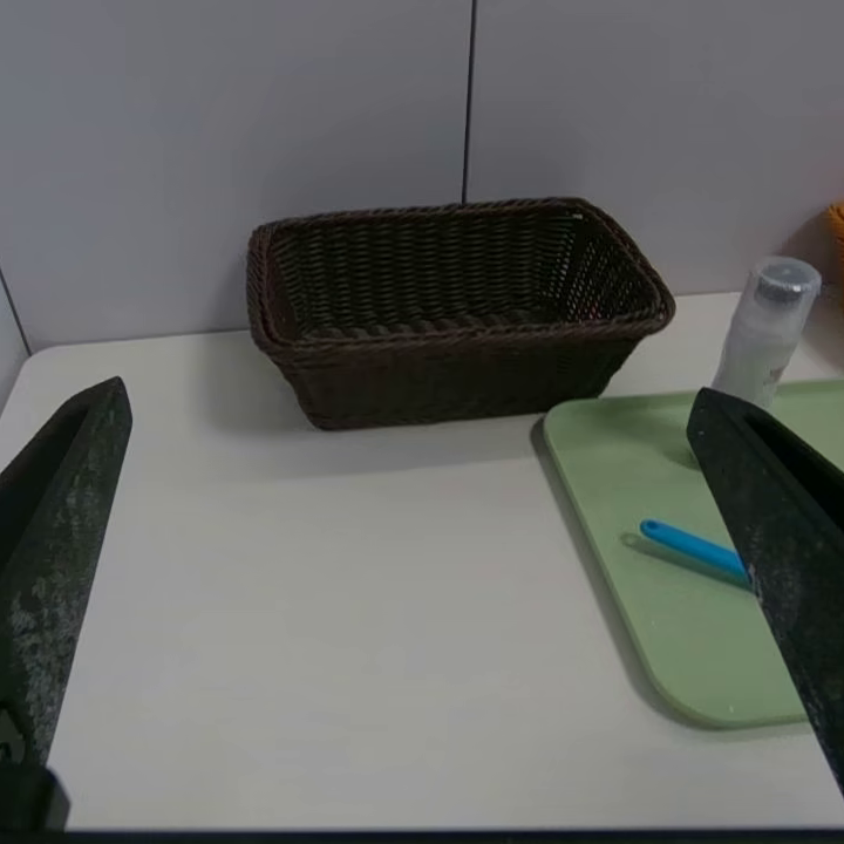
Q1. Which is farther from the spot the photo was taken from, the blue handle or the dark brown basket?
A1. dark brown basket

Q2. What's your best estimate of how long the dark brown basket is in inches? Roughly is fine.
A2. 12

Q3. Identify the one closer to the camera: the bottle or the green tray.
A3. bottle

